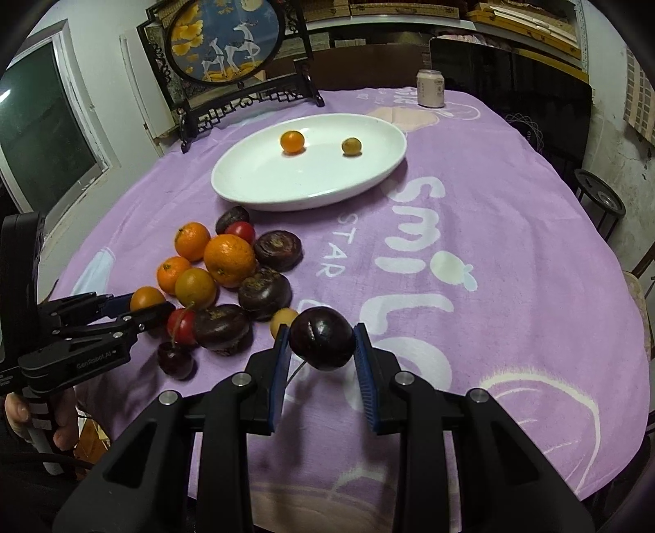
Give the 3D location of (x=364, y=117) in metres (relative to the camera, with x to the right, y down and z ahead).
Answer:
(0.063, -0.235, 0.341)

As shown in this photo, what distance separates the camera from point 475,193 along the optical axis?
232mm

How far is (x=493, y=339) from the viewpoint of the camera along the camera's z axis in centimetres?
13.6

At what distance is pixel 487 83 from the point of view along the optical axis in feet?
5.63

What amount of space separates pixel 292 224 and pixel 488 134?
368 mm

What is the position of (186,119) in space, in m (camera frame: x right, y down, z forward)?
(-0.375, -0.402, 0.523)

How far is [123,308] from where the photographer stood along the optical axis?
0.558 ft

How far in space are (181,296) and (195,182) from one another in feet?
0.88

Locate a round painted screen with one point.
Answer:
[227,39]

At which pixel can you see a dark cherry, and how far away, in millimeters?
(321, 339), 110 millimeters

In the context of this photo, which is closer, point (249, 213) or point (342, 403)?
point (342, 403)

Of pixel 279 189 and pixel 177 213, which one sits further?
pixel 177 213

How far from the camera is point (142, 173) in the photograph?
45.15 inches

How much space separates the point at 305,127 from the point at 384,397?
41.9 centimetres

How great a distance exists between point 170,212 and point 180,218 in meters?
0.04

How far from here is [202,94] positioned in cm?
112.4

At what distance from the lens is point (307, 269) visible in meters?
0.21

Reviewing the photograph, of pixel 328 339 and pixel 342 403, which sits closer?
pixel 328 339

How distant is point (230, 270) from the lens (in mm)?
187
